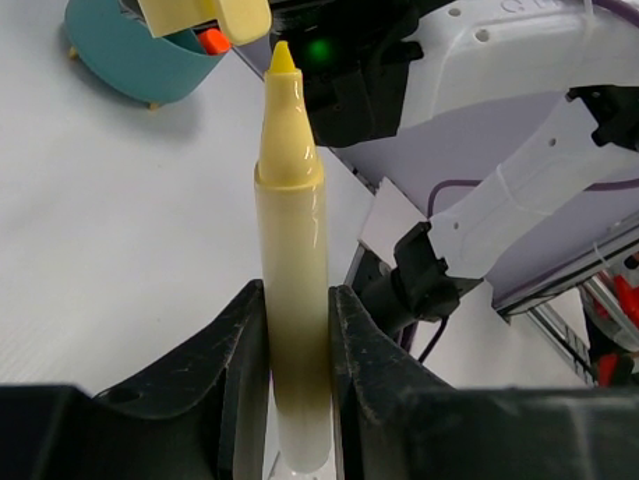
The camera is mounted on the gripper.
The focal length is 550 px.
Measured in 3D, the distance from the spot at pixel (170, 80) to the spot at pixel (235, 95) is 17.4cm.
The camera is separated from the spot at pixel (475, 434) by 3.3cm.
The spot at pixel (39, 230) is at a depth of 40.8cm.
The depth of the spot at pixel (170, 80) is 53.3cm.
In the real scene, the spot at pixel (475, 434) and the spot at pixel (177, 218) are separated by 50.5cm, point to point.
